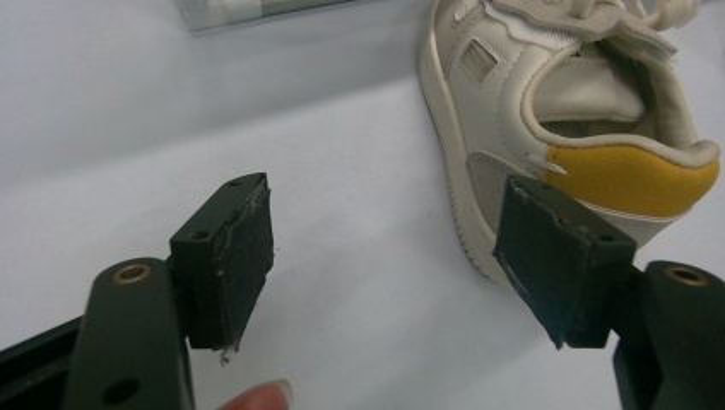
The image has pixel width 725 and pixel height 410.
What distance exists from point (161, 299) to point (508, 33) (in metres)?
0.131

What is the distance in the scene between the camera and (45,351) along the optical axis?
0.202 ft

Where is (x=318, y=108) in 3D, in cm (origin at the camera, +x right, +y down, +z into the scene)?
(-2.0, -4.4, 16.7)

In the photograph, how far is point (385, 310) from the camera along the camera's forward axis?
134 mm

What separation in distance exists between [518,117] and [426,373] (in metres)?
0.088

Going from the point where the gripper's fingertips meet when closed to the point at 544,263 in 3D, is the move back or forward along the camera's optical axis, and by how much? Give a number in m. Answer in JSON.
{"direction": "back", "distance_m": 0.026}

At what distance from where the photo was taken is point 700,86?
22.1 cm

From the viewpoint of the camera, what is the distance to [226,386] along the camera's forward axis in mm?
115

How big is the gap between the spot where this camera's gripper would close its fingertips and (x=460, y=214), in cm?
5.1

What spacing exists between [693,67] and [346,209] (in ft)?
0.793

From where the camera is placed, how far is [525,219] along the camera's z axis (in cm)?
8.7

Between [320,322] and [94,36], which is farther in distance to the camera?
[94,36]

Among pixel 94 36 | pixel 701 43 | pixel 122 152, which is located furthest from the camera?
pixel 701 43

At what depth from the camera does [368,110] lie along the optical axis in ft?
0.563

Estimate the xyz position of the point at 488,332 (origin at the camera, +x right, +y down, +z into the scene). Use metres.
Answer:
(0.046, 0.047, 0.136)

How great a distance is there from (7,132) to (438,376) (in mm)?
181

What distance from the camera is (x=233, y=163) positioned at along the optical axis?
0.149m

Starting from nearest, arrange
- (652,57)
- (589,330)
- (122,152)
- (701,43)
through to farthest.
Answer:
(589,330), (652,57), (122,152), (701,43)

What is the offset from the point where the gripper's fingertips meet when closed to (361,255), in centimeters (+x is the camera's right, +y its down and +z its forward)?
(-0.5, 2.4, 3.3)

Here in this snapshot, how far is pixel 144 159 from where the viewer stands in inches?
5.63

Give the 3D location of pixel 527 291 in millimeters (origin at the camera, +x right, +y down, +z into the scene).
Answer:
(40, 21, 89)

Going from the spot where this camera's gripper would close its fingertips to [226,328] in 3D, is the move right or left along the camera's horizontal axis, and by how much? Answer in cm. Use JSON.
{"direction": "left", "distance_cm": 3.3}

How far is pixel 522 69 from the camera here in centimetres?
11.6

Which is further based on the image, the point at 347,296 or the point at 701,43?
the point at 701,43

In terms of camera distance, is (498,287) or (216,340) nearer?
(216,340)

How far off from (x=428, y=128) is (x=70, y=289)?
0.150 metres

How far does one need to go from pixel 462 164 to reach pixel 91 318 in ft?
0.395
